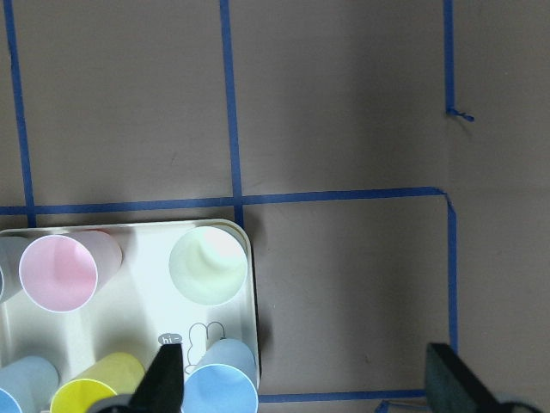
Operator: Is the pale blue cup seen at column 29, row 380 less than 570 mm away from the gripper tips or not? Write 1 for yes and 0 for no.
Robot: 1
